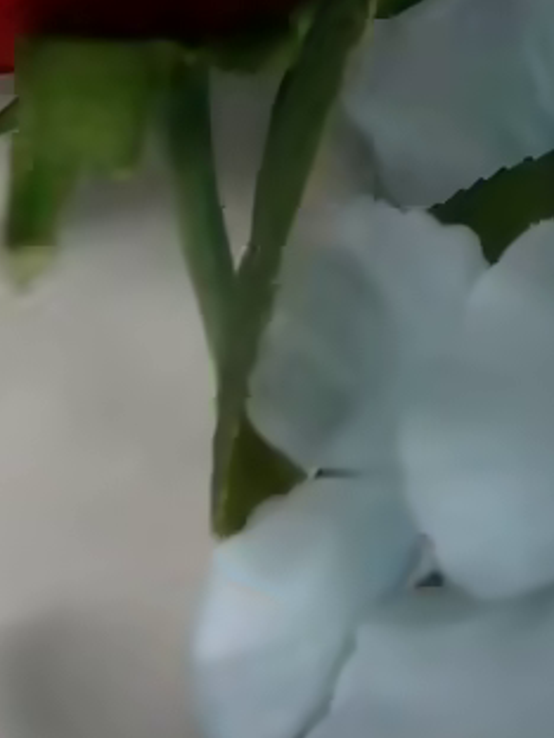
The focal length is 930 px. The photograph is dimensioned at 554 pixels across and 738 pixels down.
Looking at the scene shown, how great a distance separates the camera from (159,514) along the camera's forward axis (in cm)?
13.4

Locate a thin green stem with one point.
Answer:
(261, 270)

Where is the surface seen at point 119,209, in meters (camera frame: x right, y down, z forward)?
(-0.022, -0.022, 0.125)

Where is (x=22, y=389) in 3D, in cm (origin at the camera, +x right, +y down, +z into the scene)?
(-3.5, 0.3, 12.8)

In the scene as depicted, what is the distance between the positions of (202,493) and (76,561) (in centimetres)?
2.0

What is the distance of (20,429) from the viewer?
12.9 centimetres

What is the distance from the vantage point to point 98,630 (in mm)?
136

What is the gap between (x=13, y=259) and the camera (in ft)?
0.41

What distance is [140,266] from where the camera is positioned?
0.415 ft

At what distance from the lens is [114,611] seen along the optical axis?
136 millimetres

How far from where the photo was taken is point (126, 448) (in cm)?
13.2

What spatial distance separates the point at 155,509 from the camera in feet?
0.44

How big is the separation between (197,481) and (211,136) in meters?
0.05
